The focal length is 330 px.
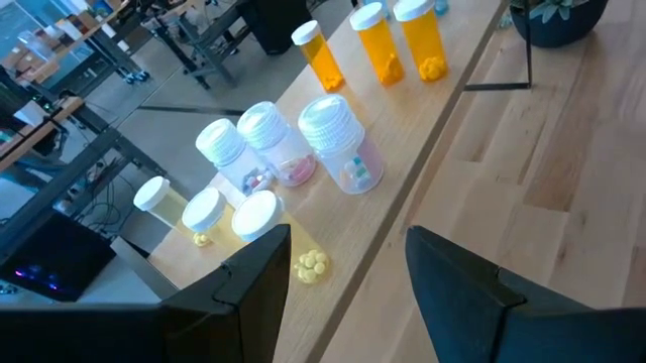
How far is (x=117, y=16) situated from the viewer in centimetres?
348.4

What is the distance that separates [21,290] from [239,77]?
2.59m

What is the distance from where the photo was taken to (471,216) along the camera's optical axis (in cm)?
33.0

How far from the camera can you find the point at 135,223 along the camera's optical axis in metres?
2.30

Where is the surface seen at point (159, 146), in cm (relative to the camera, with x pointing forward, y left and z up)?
(316.8, 161.0, 36.8)

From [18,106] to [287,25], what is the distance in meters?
2.33

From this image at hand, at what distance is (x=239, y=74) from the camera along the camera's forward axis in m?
3.50

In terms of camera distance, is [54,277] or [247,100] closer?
[54,277]

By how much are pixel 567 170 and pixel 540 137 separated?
0.173 feet

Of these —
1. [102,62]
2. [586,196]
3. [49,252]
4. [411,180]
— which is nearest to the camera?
[411,180]

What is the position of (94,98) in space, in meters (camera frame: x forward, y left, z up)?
(3.607, 2.574, 0.962)

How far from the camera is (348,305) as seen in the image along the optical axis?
18.2cm

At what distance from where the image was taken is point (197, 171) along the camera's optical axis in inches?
98.80

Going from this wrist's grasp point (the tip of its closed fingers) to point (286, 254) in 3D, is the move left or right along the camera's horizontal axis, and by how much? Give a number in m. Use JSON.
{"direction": "left", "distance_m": 0.021}

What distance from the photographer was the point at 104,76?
3555mm

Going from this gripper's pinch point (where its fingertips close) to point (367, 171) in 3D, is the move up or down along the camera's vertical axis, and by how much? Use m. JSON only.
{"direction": "up", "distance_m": 0.027}

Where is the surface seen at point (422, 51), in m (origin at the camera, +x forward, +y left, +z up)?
(0.245, -0.073, 0.100)

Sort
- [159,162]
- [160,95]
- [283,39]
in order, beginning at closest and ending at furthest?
[159,162]
[283,39]
[160,95]

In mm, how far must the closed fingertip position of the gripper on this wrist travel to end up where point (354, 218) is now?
97

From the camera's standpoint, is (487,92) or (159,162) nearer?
(487,92)

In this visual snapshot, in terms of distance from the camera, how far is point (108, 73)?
358.2 cm

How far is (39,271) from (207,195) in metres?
2.48

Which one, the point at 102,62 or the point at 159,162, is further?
the point at 102,62

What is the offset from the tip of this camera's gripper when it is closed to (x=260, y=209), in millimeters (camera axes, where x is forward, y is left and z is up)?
(46, 41, 7)

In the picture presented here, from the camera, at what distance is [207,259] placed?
0.25m

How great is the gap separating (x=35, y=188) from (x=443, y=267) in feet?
10.28

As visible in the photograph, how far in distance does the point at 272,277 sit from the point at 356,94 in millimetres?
247
